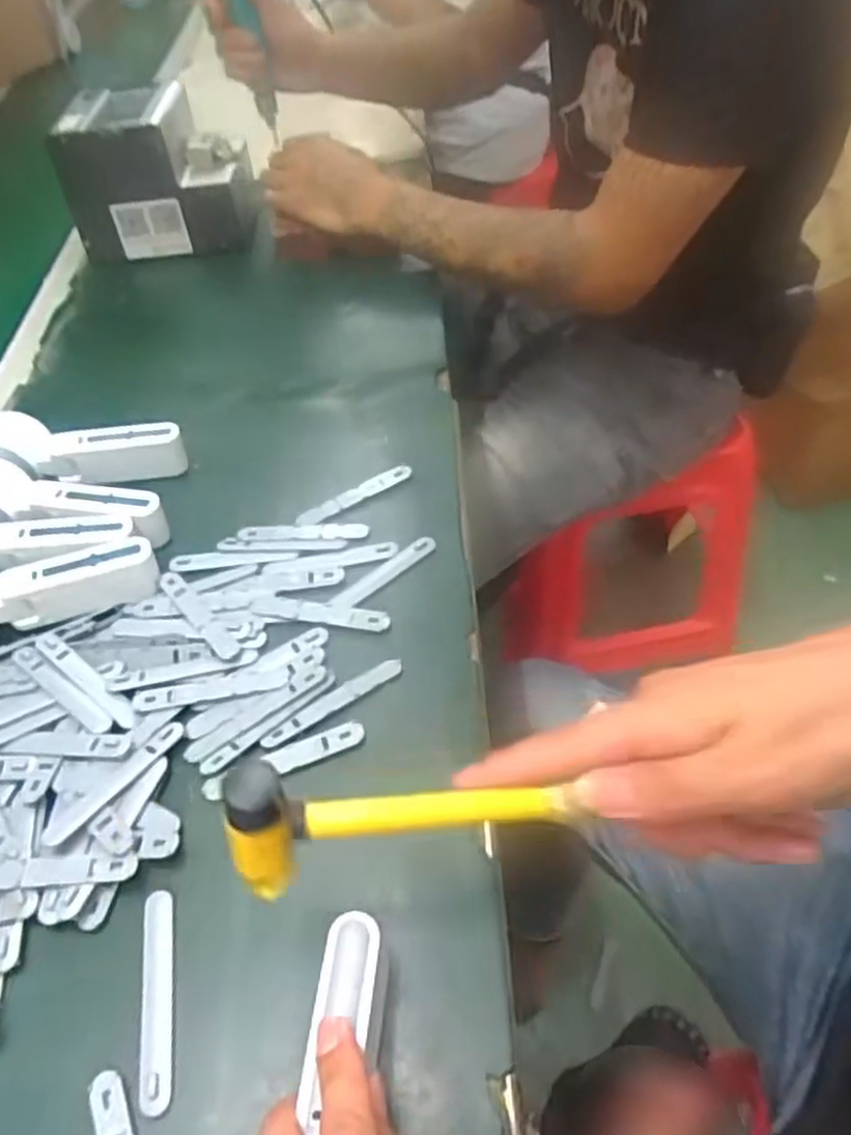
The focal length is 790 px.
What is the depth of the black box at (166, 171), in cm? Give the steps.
Endpoints: (54, 170), (251, 170)
True size ≈ 21.7 cm
Size in pixels = 251 − 54 = 197 px
Depth = focal length × true size ÷ size in pixels = 790 × 21.7 ÷ 197 = 87.0 cm
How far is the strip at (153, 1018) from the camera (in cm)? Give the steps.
Endpoints: (160, 889), (154, 1119)
True size ≈ 11.0 cm
Size in pixels = √((160 − 154)² + (1119 − 889)²) = 230 px
Depth = focal length × true size ÷ size in pixels = 790 × 11.0 ÷ 230 = 37.8 cm
